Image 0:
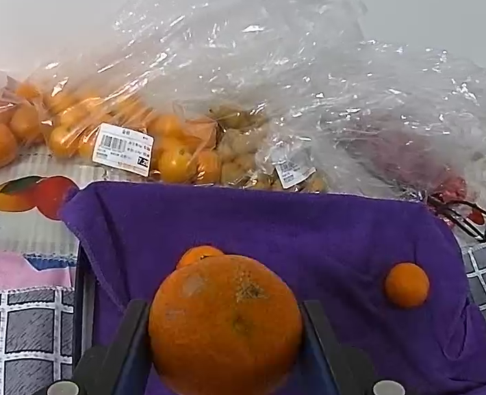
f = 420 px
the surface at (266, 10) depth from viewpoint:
35.5 centimetres
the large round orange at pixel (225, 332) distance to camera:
9.5 centimetres
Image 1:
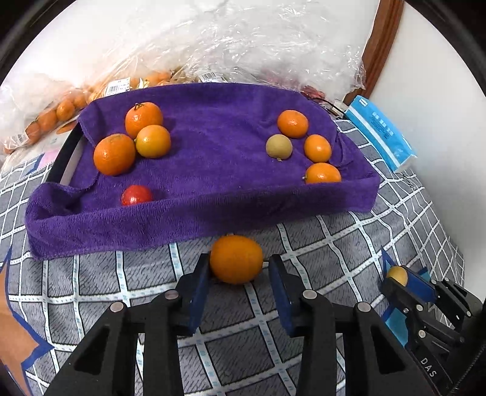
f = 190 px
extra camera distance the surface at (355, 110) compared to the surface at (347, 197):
12.0 centimetres
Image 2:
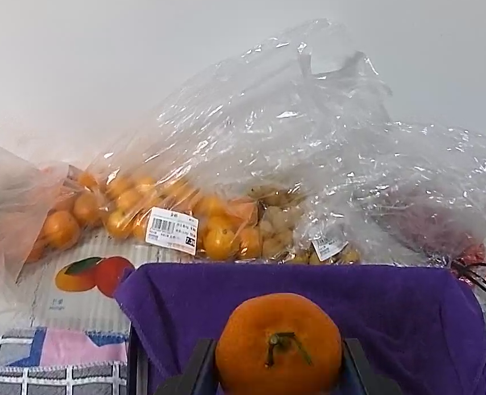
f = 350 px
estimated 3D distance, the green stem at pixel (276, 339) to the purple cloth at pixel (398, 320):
27.0 centimetres
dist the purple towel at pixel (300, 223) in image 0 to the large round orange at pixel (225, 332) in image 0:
28.1 centimetres
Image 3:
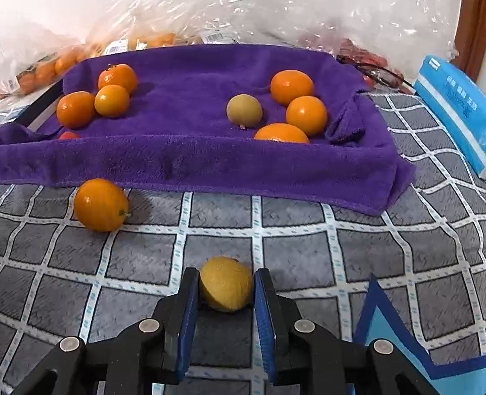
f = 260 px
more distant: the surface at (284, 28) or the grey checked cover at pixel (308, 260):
the surface at (284, 28)
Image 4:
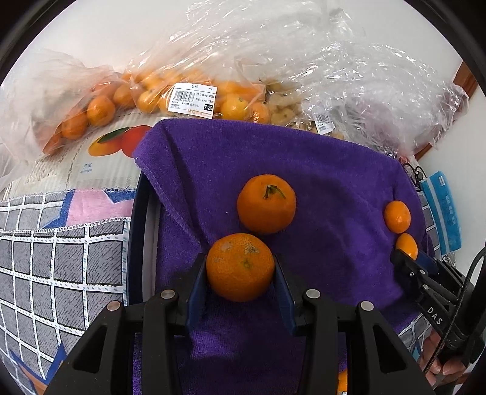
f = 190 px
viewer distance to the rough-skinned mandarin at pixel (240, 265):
9.5 centimetres
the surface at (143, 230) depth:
11.0 centimetres
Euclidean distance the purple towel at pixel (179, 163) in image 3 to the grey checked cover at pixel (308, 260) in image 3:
8.9 centimetres
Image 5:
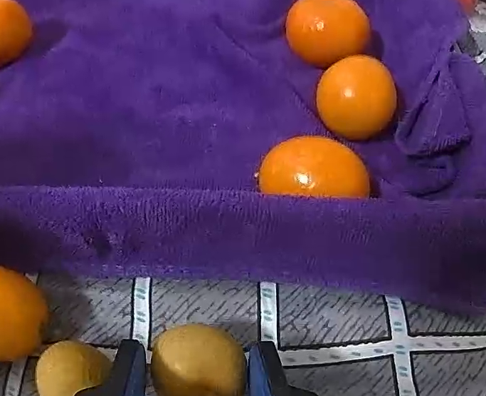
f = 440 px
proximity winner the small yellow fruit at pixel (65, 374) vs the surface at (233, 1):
the small yellow fruit at pixel (65, 374)
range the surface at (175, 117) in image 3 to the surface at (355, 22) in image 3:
33.6 centimetres
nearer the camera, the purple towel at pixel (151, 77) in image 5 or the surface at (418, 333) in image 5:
the surface at (418, 333) in image 5
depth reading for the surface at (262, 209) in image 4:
11.9 centimetres
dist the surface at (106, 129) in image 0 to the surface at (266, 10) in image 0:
18.1 centimetres
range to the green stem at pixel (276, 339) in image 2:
9.0 centimetres
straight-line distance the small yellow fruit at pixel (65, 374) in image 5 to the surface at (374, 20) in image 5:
22.5 centimetres
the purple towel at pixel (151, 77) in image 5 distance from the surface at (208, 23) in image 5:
4.8 centimetres
